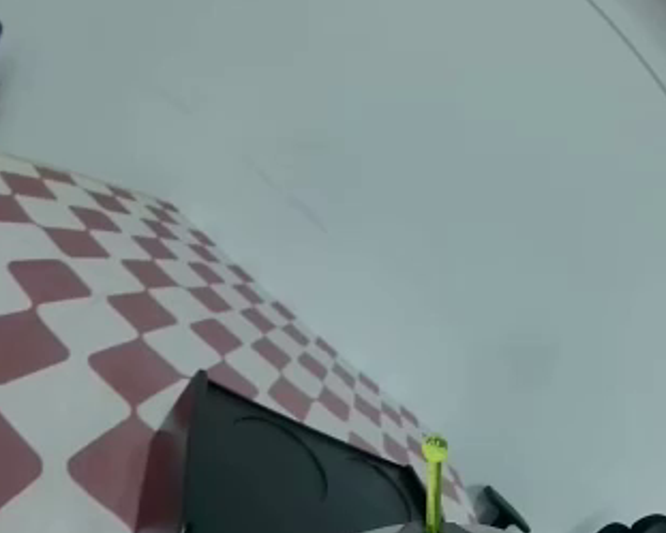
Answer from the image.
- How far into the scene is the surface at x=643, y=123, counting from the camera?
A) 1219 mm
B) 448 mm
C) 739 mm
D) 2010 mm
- C
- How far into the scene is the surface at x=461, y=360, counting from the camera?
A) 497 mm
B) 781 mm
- B
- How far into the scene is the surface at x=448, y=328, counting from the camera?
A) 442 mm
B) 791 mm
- B
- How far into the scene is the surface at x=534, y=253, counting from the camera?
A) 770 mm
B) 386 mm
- A
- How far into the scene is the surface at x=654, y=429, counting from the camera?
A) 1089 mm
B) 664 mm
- B
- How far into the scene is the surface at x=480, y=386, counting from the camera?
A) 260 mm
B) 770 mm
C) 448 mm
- B
